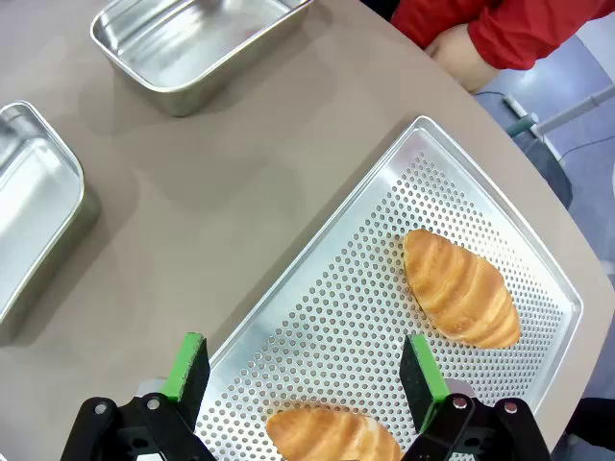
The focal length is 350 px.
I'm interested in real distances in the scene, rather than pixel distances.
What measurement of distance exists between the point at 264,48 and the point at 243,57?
1.36 inches

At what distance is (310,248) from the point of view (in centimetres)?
27.0

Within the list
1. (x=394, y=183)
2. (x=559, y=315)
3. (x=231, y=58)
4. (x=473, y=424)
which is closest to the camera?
(x=473, y=424)

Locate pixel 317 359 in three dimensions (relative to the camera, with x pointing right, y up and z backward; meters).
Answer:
(0.007, -0.095, -0.259)

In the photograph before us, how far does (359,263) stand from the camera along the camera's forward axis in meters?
0.279

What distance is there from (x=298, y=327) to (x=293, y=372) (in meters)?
0.036

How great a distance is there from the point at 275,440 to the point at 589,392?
210.0 cm

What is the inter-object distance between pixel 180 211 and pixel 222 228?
0.036m

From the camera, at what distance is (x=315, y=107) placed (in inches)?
11.55

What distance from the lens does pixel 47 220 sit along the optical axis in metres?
0.226

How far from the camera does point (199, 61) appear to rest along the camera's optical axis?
275mm

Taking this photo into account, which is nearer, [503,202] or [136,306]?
[136,306]

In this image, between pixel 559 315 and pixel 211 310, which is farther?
pixel 559 315

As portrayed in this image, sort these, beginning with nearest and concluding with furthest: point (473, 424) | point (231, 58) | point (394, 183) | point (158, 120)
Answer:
point (473, 424) → point (231, 58) → point (158, 120) → point (394, 183)

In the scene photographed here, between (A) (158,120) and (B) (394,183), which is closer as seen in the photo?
(A) (158,120)

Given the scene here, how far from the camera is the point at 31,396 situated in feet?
0.664

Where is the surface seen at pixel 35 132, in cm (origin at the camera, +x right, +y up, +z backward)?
(-22.8, 8.8, -21.7)

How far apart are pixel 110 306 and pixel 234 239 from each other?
0.365 feet

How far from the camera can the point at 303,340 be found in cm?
26.0

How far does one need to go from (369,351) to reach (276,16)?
0.323 m

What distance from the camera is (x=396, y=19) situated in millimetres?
406

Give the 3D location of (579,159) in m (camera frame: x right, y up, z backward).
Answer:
(1.620, 0.463, -1.595)

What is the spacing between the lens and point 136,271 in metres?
0.242
